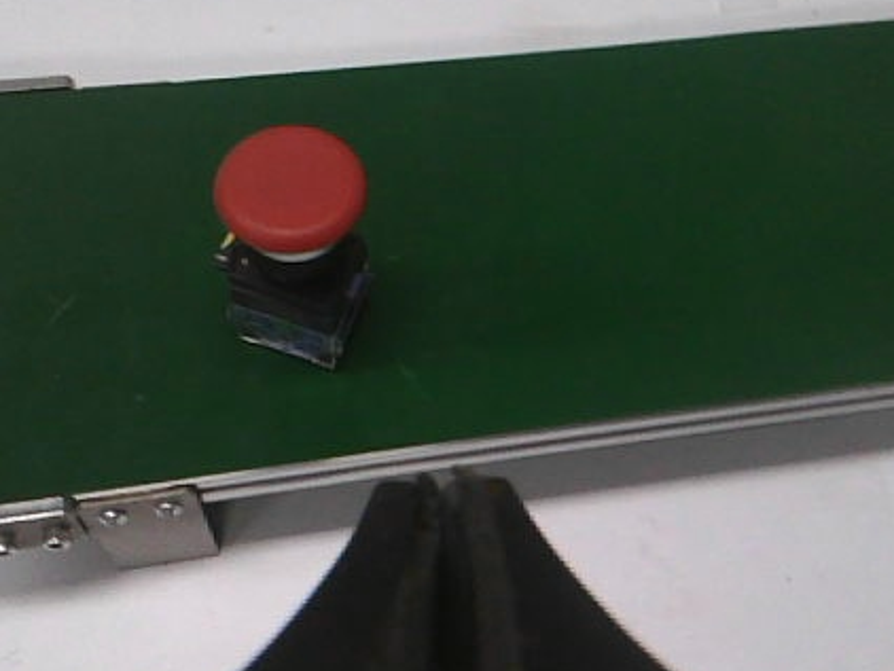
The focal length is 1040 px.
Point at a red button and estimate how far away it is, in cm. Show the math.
Location: (291, 187)
Edges: (215, 189), (365, 189)
Span in the image = 365 - 215 = 150 px
True span: about 3.7 cm
Depth = focal length * true span / span in the image = 1040 * 3.7 / 150 = 25.7 cm
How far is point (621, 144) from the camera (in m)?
0.364
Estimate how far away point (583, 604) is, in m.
0.089
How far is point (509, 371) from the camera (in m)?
0.319
